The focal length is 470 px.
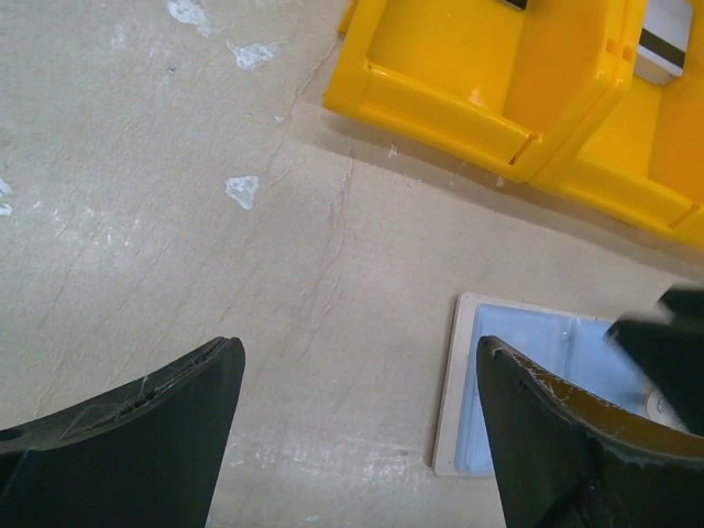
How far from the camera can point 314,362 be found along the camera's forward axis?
24.7cm

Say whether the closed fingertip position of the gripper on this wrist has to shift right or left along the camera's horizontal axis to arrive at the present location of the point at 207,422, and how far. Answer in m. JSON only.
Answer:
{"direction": "left", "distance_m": 0.038}

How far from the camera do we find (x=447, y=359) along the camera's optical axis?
268mm

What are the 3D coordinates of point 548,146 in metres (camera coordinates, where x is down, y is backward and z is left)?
(-0.060, -0.234, -0.100)

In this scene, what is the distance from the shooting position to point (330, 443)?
24.8 centimetres

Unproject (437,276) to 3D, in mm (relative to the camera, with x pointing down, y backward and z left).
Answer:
(7, -268, -49)

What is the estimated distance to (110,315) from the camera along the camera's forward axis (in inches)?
8.73

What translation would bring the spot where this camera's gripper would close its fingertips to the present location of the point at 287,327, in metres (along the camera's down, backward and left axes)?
(0.006, -0.096, 0.034)

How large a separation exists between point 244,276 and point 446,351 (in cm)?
12.0

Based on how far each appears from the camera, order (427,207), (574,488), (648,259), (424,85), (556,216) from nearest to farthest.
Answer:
(574,488), (424,85), (427,207), (556,216), (648,259)

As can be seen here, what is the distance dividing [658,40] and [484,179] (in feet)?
0.53

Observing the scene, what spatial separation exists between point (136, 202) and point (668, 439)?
8.81 inches

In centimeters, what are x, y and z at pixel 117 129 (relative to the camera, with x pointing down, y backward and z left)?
(-6.2, -22.5, 10.8)

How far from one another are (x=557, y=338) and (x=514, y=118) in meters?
0.14

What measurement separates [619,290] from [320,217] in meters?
0.21

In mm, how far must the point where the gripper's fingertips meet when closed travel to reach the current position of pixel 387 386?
118

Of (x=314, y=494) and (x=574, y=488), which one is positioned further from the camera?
(x=314, y=494)

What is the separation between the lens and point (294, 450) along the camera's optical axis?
0.24m

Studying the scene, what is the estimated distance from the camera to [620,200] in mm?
263

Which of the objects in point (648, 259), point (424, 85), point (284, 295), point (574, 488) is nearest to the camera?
point (574, 488)

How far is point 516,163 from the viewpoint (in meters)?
0.24

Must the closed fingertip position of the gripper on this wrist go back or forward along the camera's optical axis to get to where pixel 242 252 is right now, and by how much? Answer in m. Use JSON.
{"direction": "forward", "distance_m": 0.091}

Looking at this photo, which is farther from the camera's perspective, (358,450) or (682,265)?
(682,265)

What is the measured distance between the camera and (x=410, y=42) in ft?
0.87

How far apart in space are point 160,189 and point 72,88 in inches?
2.25

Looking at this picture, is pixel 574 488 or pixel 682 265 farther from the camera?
pixel 682 265

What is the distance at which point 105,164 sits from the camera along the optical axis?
0.732ft
